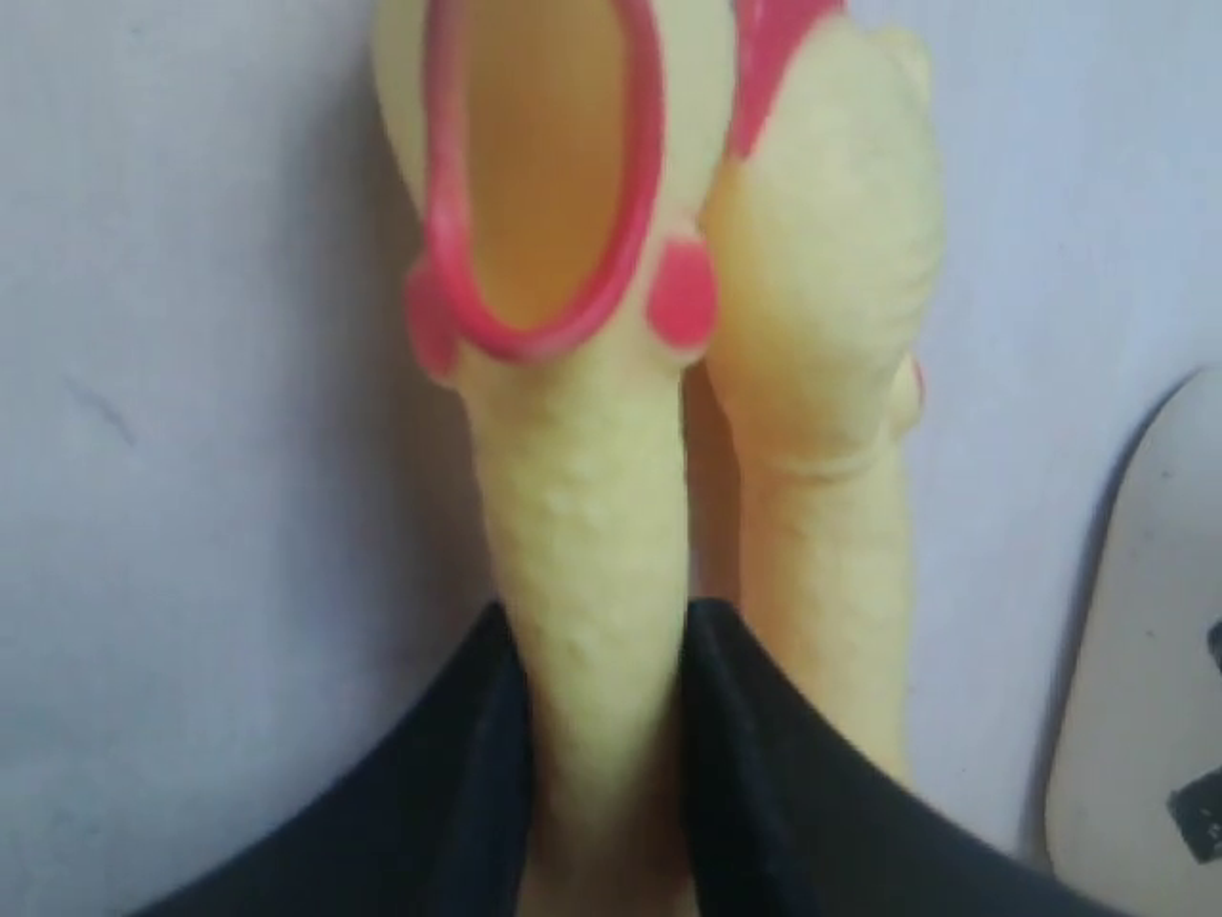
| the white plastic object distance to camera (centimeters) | 22.4 |
